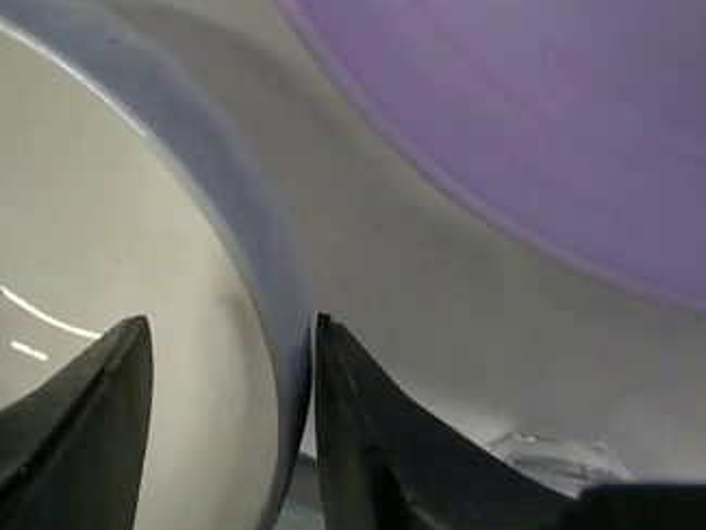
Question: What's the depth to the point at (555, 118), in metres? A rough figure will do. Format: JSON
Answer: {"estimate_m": 0.15}

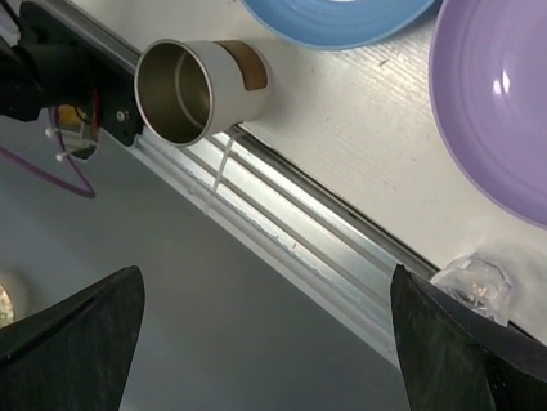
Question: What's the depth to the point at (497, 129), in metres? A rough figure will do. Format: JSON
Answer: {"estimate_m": 0.33}

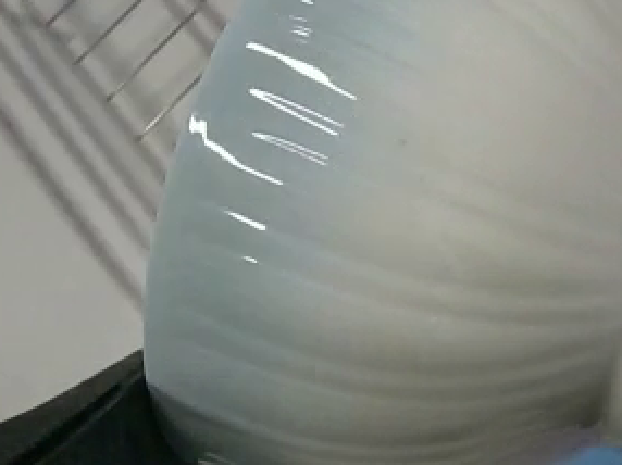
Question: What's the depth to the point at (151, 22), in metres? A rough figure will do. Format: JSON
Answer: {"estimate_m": 0.51}

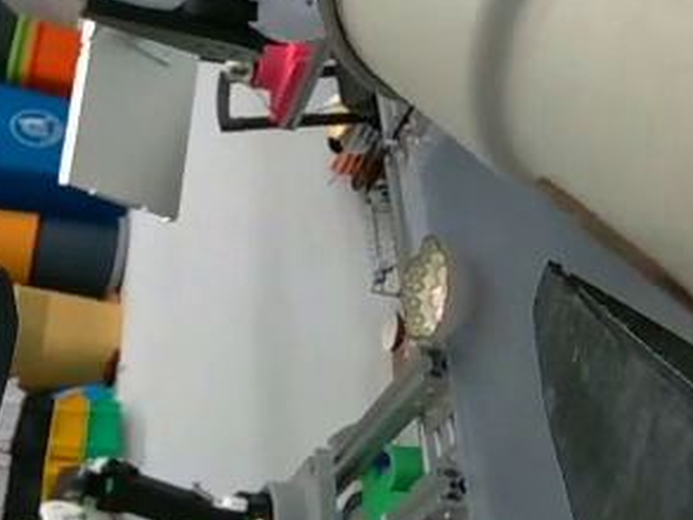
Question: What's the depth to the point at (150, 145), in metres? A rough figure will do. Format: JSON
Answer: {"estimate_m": 1.11}

